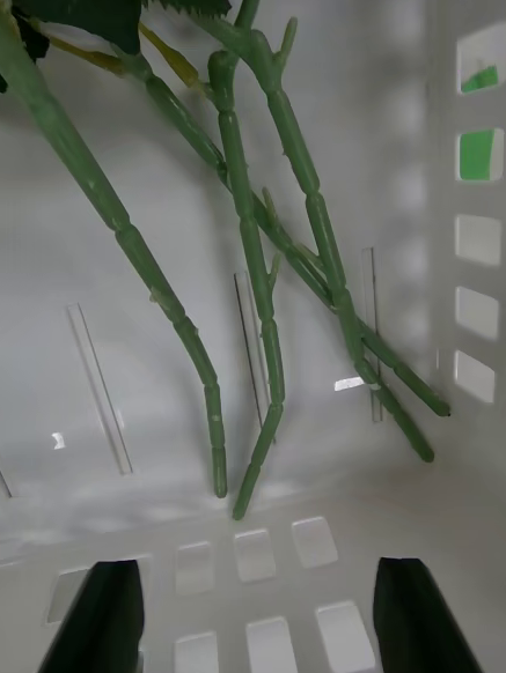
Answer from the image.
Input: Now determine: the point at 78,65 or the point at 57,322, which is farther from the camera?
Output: the point at 57,322
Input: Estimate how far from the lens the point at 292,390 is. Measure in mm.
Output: 177 millimeters
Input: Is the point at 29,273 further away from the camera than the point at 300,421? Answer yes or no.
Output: no
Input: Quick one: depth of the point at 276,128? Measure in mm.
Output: 147 millimeters
